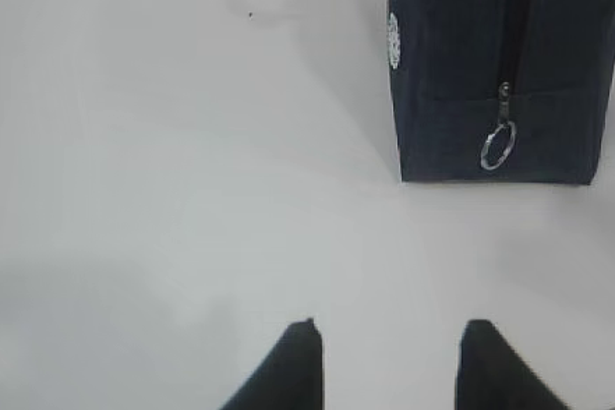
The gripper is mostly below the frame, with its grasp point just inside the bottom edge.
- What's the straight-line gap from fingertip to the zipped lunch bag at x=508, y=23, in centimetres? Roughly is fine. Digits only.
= 28
